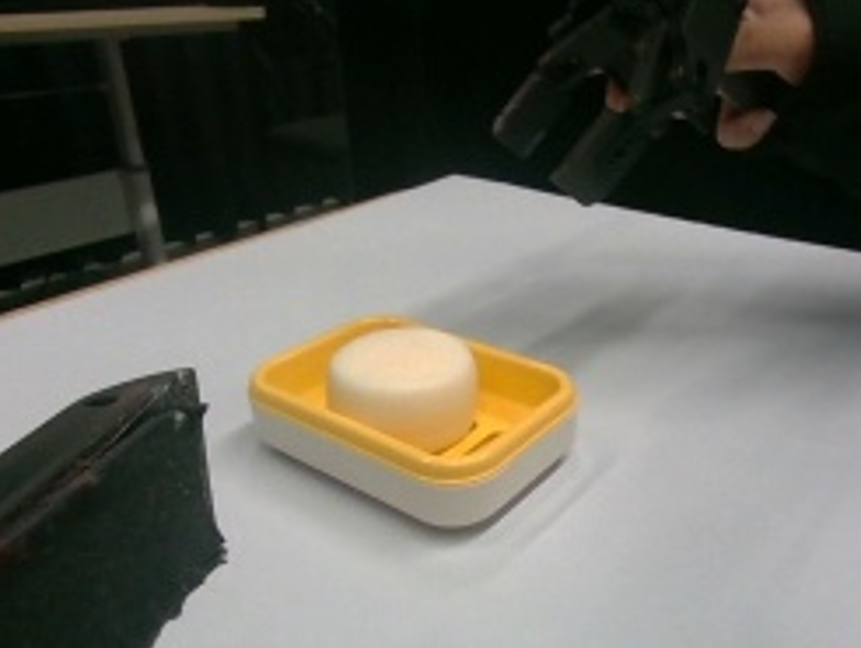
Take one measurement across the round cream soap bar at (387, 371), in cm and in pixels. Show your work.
Actual size ≈ 6.3 cm
Edge pixels: (339, 350), (474, 408)
Apparent size = √((474 - 339)² + (408 - 350)²) = 147 px
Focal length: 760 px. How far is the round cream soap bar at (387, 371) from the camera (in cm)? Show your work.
Distance = focal length × actual size / apparent size = 760 × 6.3 / 147 = 32.6 cm
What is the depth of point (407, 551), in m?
0.291
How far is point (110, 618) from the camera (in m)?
0.070
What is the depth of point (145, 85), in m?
2.080
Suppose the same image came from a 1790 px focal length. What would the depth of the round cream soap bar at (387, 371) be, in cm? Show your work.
Distance = focal length × actual size / apparent size = 1790 × 6.3 / 147 = 76.7 cm
